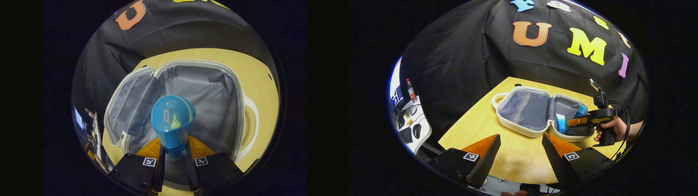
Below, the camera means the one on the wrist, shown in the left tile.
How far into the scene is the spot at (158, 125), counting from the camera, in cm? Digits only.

7.4

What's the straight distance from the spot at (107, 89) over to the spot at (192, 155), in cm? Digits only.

84.4

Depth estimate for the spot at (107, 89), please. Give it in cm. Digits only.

62.8

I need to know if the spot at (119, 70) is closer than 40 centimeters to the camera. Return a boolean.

false

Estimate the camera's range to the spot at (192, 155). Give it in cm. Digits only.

8.5

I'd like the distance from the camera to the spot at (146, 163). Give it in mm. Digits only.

66

